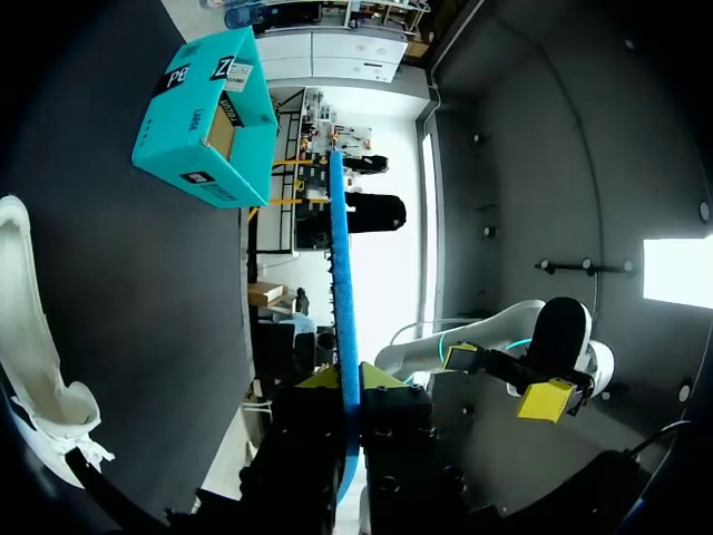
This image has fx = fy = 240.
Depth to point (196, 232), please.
about 47.3 cm
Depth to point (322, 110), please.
about 283.0 cm
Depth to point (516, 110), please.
about 187.1 cm
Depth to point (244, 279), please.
about 86.3 cm
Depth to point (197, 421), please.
about 38.6 cm
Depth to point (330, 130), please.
about 299.1 cm
